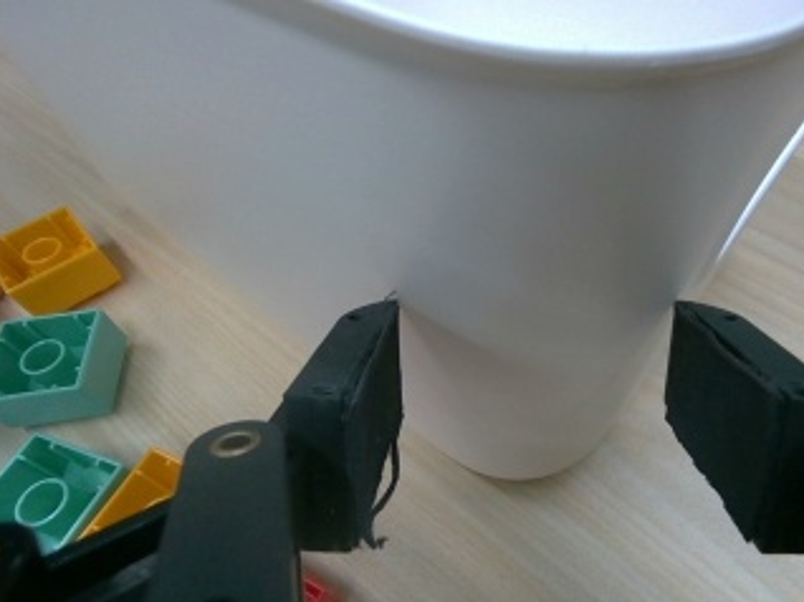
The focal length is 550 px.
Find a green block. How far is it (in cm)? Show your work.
Pixel: (51, 368)
Edges: (41, 318), (55, 420)
Size in the image = √((55 - 41)² + (420 - 318)²) = 103 px
Physical size ≈ 3.6 cm
Depth = focal length × physical size / size in the image = 550 × 3.6 / 103 = 19.2 cm
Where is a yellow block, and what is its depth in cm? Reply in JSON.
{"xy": [51, 259], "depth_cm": 20.2}
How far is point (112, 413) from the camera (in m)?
0.189
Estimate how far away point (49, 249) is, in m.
0.210
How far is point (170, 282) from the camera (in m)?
0.223
